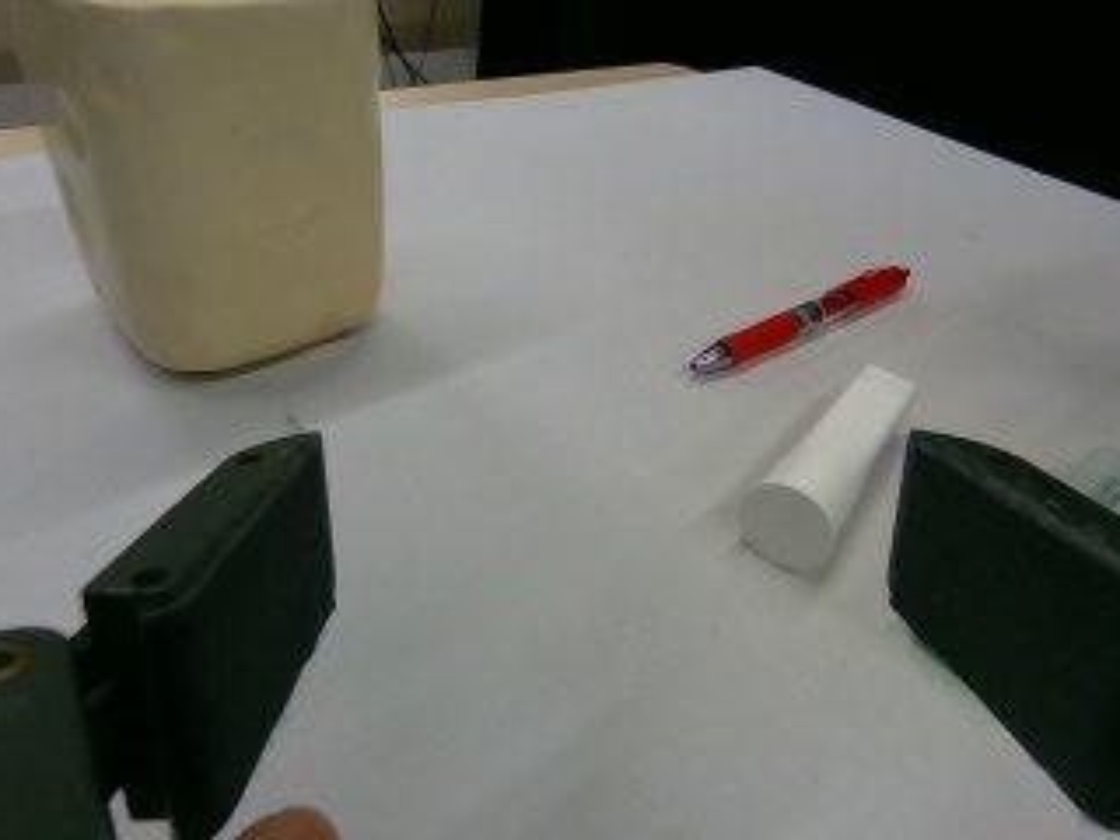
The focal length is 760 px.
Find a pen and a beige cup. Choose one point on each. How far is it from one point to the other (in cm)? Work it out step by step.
Pen: pixel (876, 285), depth ≈ 33.3 cm
Beige cup: pixel (204, 96), depth ≈ 19.1 cm
Difference across the image ≈ 23.2 cm
Depth difference = 33.3 - 19.1 = 14.2 cm
Total distance = √(difference across the image² + depth difference²) = √(23.2² + 14.2²) = 27.2 cm
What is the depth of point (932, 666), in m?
0.19
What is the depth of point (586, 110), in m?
0.51
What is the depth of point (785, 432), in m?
0.26
